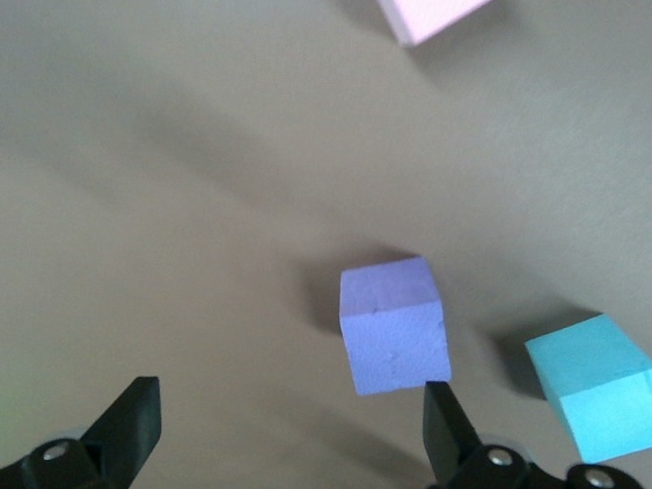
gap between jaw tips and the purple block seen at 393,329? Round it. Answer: approximately 11 cm
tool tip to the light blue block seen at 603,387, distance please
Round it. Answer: approximately 22 cm
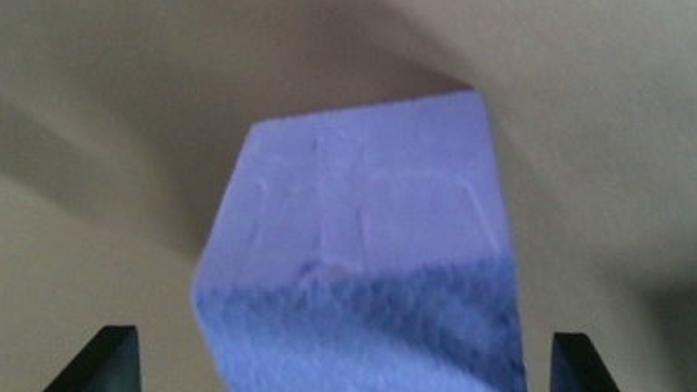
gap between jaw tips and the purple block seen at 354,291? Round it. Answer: approximately 5 cm
